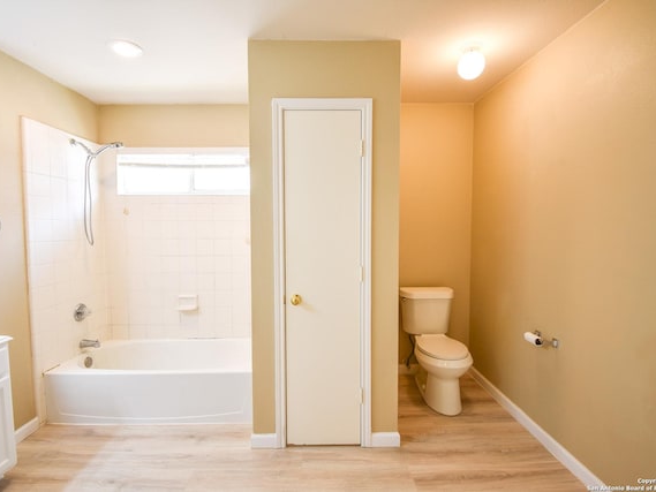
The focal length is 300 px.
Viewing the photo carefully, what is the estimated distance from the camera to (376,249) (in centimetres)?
179

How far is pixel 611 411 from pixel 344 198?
1672 millimetres

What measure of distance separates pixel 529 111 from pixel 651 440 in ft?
6.06

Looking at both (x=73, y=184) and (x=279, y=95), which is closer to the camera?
(x=279, y=95)

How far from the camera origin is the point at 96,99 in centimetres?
249

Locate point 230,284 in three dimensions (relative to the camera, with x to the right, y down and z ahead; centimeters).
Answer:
(-90, 35, 270)

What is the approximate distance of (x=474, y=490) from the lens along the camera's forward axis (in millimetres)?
1561

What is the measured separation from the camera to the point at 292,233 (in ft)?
5.76

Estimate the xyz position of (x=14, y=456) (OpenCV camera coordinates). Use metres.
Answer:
(-1.66, 1.11, 1.52)

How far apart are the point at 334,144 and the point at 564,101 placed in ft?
4.31

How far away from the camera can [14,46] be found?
171 centimetres

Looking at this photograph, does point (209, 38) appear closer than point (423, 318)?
Yes

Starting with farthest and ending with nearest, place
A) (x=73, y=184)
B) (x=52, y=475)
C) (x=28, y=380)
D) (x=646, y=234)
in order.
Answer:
(x=73, y=184), (x=28, y=380), (x=52, y=475), (x=646, y=234)

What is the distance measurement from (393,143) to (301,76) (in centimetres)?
66

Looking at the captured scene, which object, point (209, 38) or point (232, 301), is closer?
point (209, 38)

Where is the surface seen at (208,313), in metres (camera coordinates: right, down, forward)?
(-1.10, 0.62, 2.69)

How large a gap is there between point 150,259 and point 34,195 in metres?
0.92

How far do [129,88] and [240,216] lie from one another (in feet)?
4.22

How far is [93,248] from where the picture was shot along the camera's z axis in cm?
253

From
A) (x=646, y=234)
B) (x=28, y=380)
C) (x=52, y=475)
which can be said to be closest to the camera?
(x=646, y=234)

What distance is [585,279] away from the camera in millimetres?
1630

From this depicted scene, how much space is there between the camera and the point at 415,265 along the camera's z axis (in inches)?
108

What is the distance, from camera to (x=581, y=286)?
1.65 m
